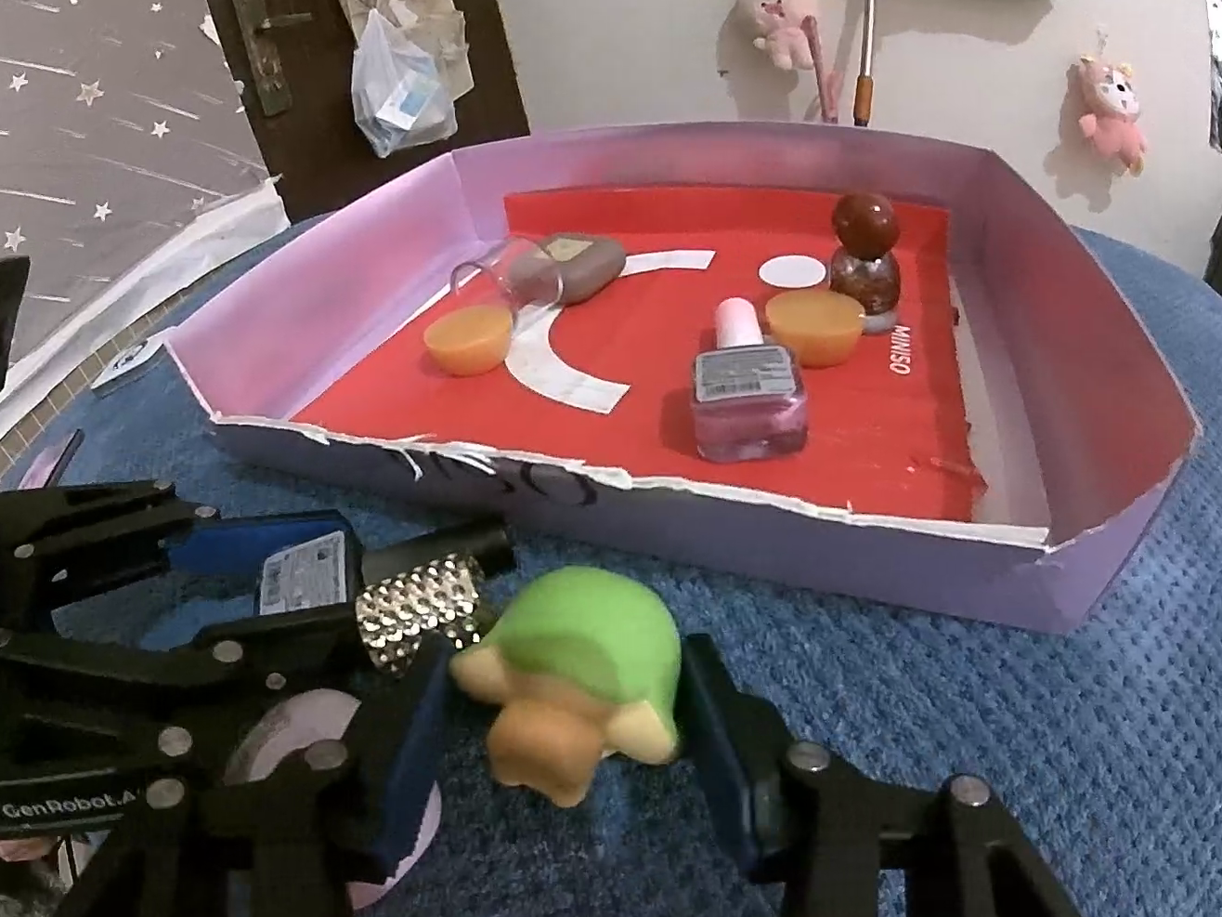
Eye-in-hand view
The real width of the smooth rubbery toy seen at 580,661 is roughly 3.8 centimeters.
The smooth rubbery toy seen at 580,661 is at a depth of 9.7 centimeters.
